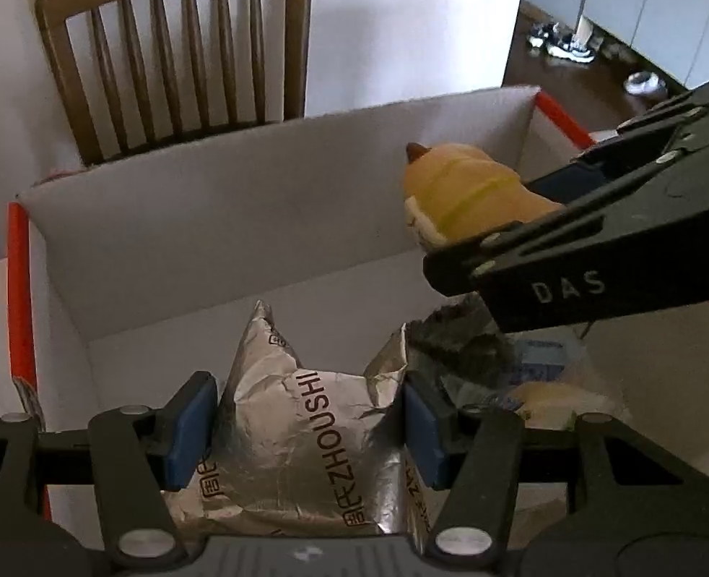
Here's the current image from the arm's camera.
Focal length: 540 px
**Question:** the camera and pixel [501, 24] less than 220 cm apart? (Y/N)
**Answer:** Y.

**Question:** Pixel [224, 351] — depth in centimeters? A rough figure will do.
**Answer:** ~28 cm.

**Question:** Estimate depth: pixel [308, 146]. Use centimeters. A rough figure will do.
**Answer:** ~25 cm.

